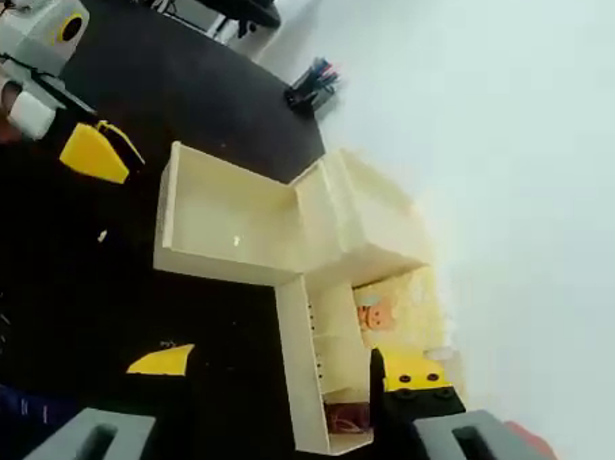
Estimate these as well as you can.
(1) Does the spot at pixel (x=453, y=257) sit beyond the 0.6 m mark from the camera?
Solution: no
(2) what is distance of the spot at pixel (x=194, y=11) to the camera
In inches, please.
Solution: That's 68.0 in.
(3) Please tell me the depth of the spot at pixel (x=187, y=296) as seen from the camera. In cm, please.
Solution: That's 26.9 cm.
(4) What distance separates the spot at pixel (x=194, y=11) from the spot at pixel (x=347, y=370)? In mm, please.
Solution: Roughly 2611 mm in a straight line.
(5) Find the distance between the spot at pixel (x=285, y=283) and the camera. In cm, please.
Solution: About 34.9 cm from the camera.
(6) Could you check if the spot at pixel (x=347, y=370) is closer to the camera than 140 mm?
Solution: no
